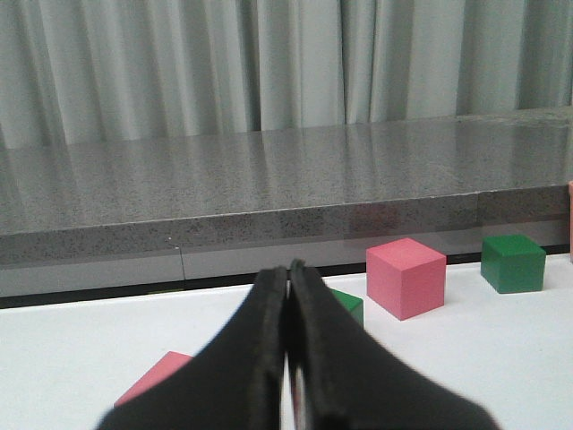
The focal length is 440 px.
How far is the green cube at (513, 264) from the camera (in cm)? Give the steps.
True span ≈ 6.6 cm
Edge pixels: (513, 235), (513, 292)
Apparent span = 292 - 235 = 57 px
Depth = focal length × true span / apparent span = 440 × 6.6 / 57 = 50.9 cm
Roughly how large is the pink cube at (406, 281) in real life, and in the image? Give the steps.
True span ≈ 9.1 cm
Edge pixels: (406, 238), (406, 318)
Apparent span = 318 - 238 = 80 px
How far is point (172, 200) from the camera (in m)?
0.597
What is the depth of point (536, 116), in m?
1.040
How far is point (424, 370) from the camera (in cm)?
39.3
